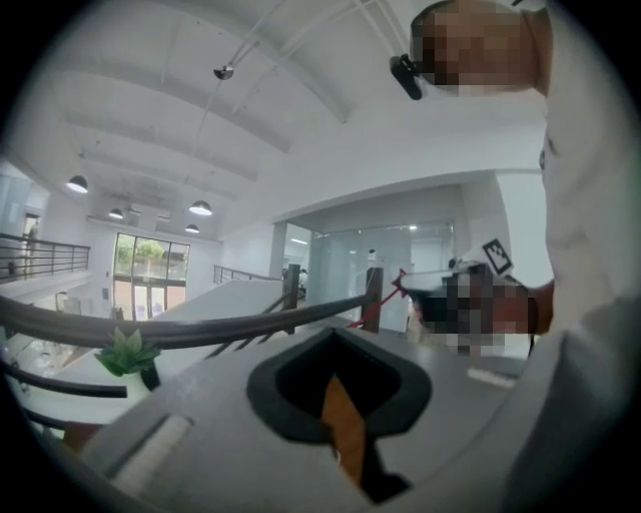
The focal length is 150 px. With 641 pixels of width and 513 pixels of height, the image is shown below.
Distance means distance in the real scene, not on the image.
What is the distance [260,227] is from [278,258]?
40.21 inches

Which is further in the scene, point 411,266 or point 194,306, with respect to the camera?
point 411,266

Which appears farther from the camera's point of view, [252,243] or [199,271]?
[199,271]

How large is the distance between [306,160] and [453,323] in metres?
3.026

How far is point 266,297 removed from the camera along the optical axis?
7.606 ft

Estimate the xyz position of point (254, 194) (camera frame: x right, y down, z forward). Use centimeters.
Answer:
(-199.0, -166.2, 379.8)

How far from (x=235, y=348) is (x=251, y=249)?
288.5 centimetres

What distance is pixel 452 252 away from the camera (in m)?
2.615

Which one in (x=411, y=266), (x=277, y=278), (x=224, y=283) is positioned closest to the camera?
(x=224, y=283)

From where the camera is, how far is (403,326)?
3.053m

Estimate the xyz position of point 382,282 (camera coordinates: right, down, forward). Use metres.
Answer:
(0.621, 0.308, 1.630)

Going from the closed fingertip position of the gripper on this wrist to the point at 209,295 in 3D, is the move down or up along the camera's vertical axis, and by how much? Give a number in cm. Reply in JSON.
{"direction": "down", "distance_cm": 44.6}

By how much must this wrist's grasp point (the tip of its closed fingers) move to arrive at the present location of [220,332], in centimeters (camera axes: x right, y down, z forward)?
(-36.7, 20.9, 30.8)

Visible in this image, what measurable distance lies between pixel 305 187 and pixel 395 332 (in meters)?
3.584

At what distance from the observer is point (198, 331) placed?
364 millimetres

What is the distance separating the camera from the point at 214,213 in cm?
560.0

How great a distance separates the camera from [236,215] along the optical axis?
14.917 ft

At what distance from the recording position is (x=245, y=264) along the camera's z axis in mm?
4227

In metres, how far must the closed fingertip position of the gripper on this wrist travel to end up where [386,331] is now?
3.844

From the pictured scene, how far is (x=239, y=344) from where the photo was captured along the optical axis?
1759 mm

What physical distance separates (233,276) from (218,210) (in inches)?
119.50

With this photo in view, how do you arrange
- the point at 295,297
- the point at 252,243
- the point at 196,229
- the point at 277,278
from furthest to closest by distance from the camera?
the point at 196,229
the point at 252,243
the point at 277,278
the point at 295,297

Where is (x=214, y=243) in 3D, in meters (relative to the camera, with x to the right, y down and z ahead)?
(-5.552, -0.536, 6.499)

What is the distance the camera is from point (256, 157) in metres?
3.203

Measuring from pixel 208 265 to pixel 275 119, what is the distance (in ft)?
23.083

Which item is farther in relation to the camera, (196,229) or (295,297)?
(196,229)

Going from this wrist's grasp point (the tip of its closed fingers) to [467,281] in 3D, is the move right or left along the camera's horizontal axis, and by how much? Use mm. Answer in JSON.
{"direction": "right", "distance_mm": 194}
